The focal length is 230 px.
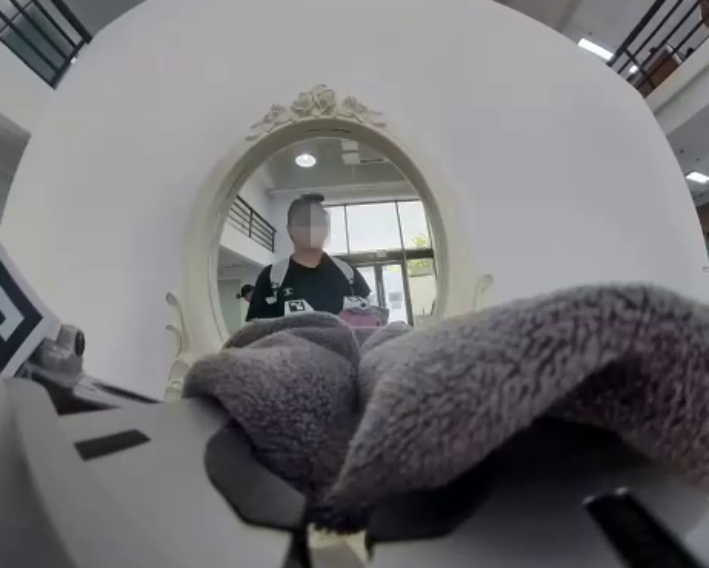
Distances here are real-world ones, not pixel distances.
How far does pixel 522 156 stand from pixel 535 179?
0.06m

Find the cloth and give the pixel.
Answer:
(522, 385)

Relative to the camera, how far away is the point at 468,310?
1.222 ft

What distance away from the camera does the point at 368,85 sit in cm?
42.6

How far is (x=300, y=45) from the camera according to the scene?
446 mm

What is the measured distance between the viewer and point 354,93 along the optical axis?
0.42m

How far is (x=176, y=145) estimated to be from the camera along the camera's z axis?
41.7 centimetres

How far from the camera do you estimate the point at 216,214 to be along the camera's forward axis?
431 millimetres

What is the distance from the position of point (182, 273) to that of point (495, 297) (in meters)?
0.58

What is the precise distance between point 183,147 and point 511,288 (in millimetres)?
765

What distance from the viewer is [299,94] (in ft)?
1.32

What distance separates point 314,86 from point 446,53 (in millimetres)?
419

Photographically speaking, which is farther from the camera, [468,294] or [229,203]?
[229,203]

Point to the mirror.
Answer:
(320, 254)

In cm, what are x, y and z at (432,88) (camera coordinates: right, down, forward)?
(19.3, -46.6, 42.9)

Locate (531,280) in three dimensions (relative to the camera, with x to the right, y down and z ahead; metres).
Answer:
(0.333, 0.003, 0.380)

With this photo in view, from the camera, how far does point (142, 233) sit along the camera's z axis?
39.9 cm
